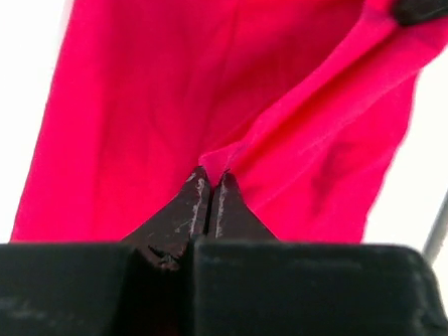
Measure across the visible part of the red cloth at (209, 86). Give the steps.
Real size ~ 21.8 cm
Endpoints: (61, 50), (404, 134)
Size in the image = sqrt((404 - 61)**2 + (134 - 50)**2) = 353 px
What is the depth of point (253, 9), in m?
0.222
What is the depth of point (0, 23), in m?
0.191
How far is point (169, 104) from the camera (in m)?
0.220
